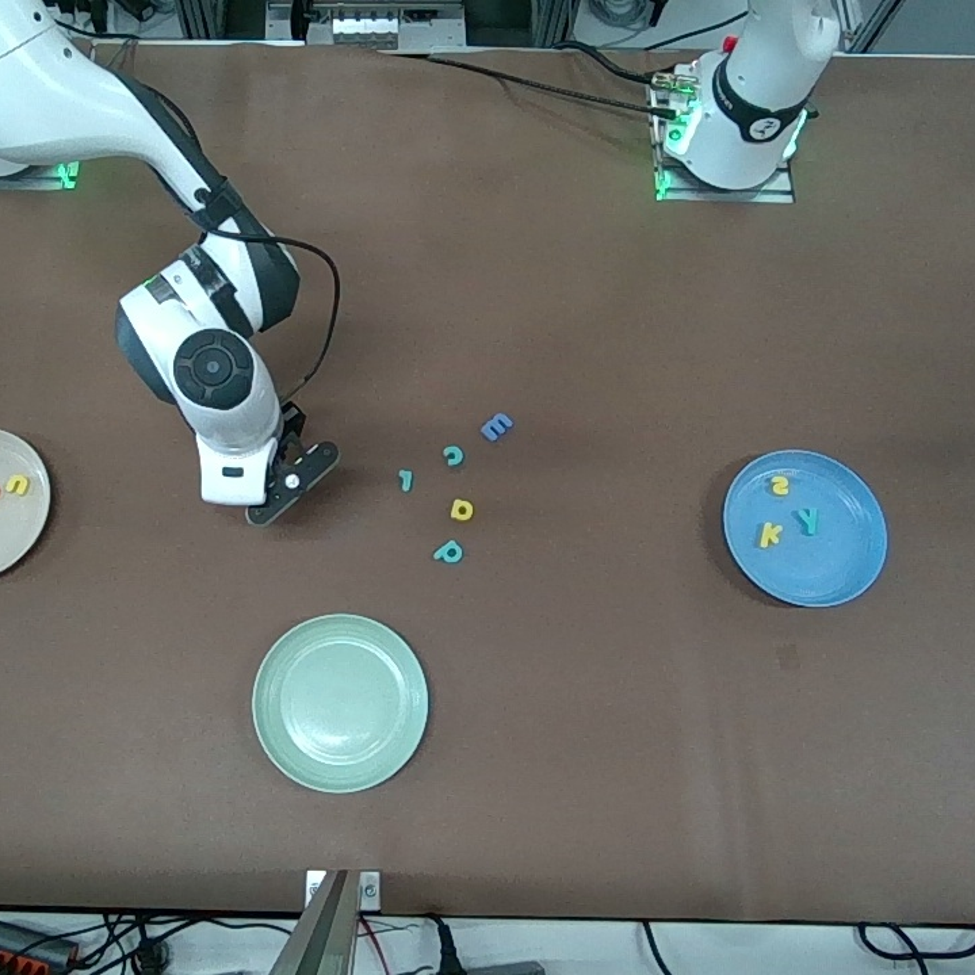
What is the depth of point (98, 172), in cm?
126.9
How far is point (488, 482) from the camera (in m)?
1.120
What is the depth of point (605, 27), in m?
2.227
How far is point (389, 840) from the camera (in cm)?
98.1
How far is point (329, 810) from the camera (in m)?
0.991
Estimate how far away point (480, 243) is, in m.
1.233
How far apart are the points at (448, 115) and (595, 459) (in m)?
0.557
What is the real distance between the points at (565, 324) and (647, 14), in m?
1.508
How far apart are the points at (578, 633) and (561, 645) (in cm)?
2.7
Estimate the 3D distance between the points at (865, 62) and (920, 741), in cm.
99.9
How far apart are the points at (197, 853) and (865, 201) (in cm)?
124.3
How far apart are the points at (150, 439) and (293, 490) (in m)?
0.297
